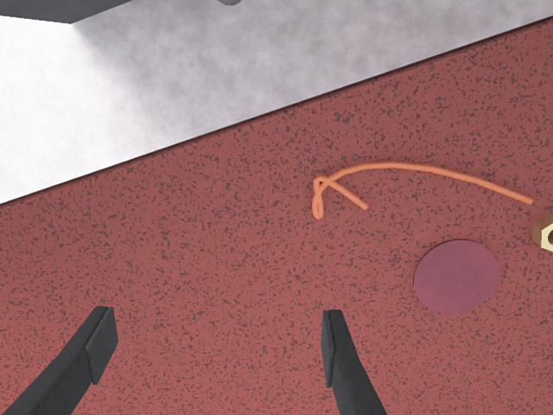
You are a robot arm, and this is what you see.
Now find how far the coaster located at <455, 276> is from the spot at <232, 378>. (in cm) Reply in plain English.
The straight-line distance between the spot at <232, 378> and the coaster located at <455, 276> is 27.8 cm.
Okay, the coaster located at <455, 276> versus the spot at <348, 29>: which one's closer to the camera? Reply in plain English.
Between the spot at <348, 29> and the coaster located at <455, 276>, the nearer to the camera turns out to be the coaster located at <455, 276>.
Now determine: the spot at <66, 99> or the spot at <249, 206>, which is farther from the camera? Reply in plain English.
Comparing the spot at <249, 206> and the spot at <66, 99>, the more distant object is the spot at <66, 99>.
